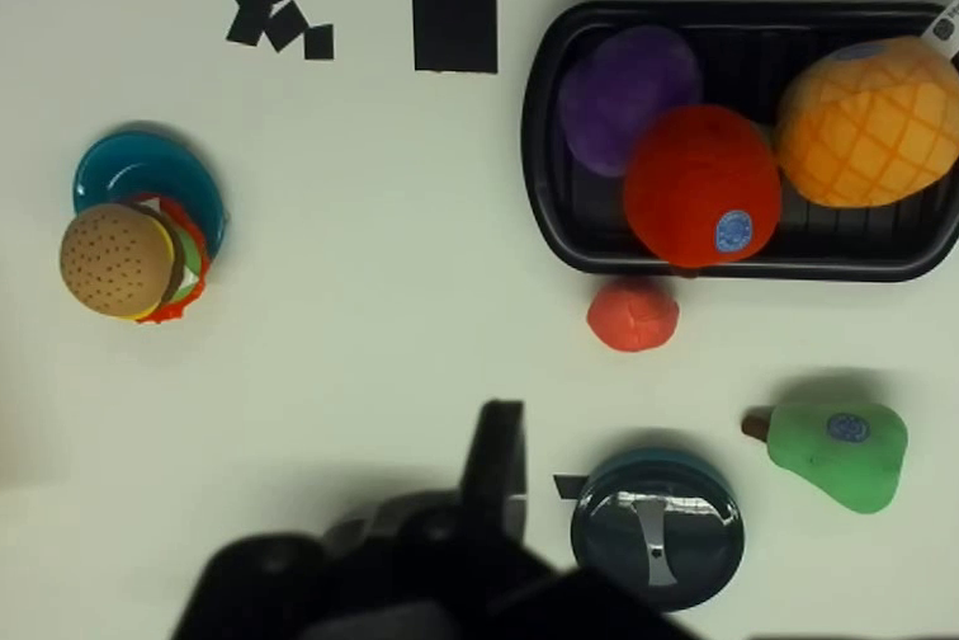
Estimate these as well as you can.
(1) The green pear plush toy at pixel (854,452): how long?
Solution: About 7.8 cm
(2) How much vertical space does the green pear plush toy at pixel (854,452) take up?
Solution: About 6.1 cm
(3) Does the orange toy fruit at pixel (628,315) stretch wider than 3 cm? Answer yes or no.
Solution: Yes
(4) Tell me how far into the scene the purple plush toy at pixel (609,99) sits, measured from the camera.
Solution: About 49.2 cm
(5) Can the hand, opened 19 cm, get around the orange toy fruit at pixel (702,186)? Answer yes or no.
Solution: Yes
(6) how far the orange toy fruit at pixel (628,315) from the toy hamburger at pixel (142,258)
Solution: About 28.8 cm
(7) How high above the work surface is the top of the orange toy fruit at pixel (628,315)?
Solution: About 4.4 cm
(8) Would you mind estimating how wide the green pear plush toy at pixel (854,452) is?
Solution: About 5.3 cm
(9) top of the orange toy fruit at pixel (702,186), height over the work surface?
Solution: About 11.1 cm
